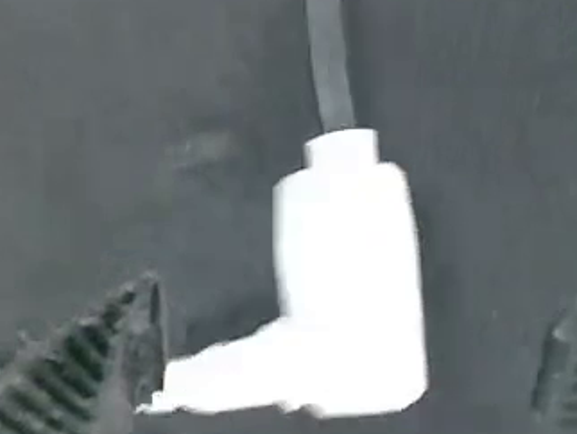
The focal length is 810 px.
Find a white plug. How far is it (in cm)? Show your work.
Position in the image: (344, 354)
Endpoints: (286, 176), (286, 409)
Size in the image = 409 − 176 = 233 px
Real size ≈ 5.2 cm
Depth = focal length × real size ÷ size in the image = 810 × 5.2 ÷ 233 = 18.1 cm
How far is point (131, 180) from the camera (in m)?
0.18
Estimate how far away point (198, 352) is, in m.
0.18
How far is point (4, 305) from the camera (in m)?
0.17
